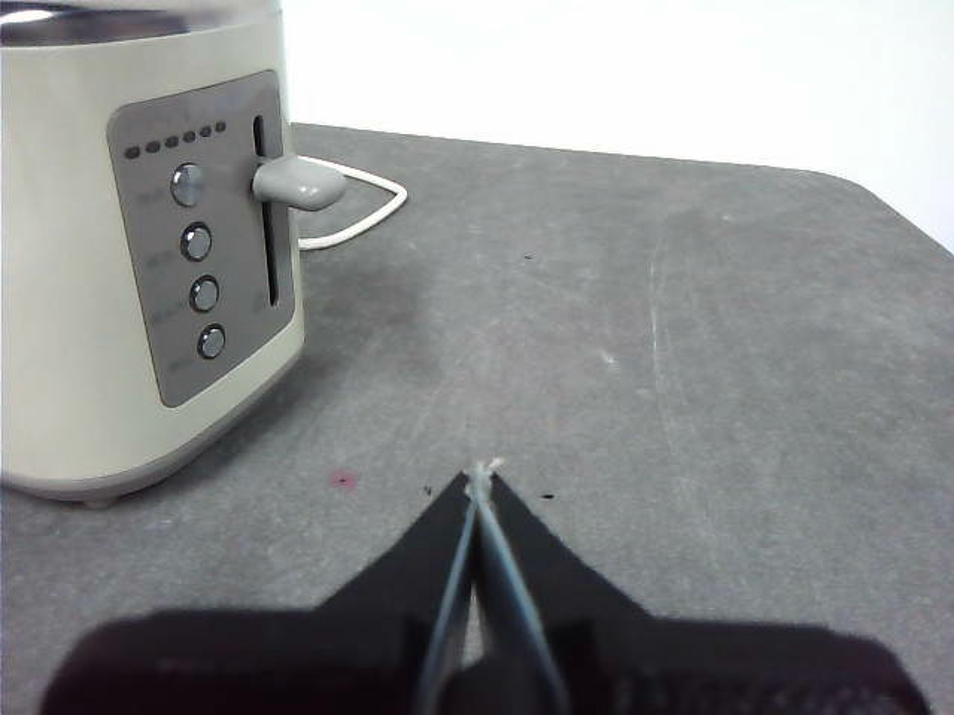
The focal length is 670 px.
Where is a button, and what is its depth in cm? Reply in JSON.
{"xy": [187, 185], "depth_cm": 22.7}
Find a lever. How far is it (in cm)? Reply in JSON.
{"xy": [292, 179], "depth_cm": 25.1}
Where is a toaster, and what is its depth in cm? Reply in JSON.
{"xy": [154, 178], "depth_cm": 21.4}
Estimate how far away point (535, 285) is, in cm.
46.4
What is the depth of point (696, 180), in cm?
69.3
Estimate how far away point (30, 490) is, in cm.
24.7
